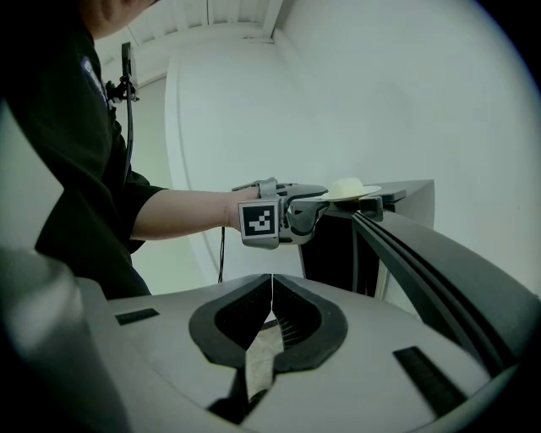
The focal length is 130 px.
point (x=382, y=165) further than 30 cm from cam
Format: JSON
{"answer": true}
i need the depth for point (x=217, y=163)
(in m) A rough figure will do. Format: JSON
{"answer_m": 0.71}
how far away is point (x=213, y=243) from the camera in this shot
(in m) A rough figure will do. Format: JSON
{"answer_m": 0.76}
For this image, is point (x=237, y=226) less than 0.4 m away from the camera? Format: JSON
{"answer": true}
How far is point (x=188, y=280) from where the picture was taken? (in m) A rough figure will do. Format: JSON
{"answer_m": 0.79}
